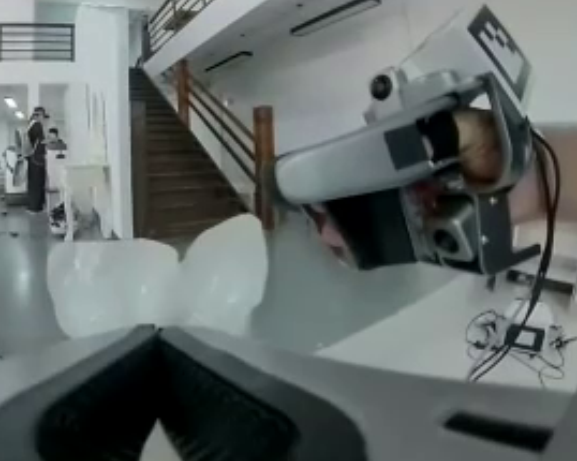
Given the spot at (275,296) and the spot at (318,35), return the one closer to the camera. -> the spot at (275,296)
What is the depth value of the spot at (284,241)? -> about 3.15 m
Given 0.62 m, is the spot at (18,294) nearer the camera than that? (yes/no) -> no
Which sits in front relative to the camera, the spot at (209,140) or the spot at (28,221)? -> the spot at (28,221)
depth from camera for the spot at (312,31) -> about 3.58 m
How much distance lies between the spot at (18,294) and the spot at (275,296), point to point? -> about 1.59 m
